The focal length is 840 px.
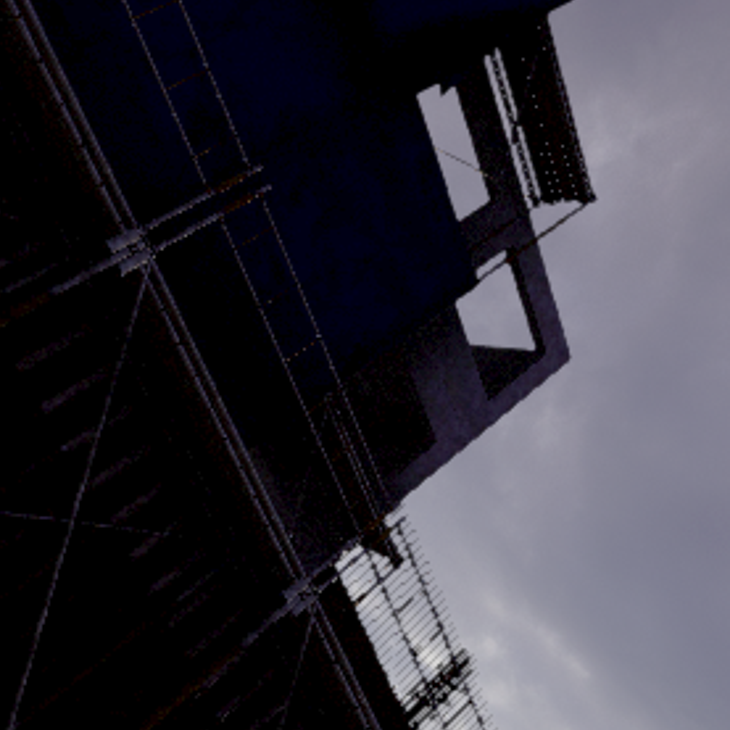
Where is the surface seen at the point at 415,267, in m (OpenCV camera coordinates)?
(0.87, -1.79, 15.87)

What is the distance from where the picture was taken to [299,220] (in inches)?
559

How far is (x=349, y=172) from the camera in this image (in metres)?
14.8

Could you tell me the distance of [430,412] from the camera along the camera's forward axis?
18.9 metres

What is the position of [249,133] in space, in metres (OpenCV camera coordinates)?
(-1.88, -3.67, 13.47)

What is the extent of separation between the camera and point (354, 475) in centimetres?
1600

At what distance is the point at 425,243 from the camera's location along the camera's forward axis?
15992 millimetres

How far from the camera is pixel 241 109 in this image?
13.3 meters

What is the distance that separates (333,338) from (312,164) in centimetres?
295

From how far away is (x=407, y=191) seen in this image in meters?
15.6

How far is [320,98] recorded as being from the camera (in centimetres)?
1427

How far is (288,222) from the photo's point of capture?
14.1 meters

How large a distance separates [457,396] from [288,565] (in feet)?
36.7

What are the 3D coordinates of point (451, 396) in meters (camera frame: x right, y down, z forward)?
(1.89, 0.72, 19.24)

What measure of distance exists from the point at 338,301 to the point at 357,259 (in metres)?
0.83
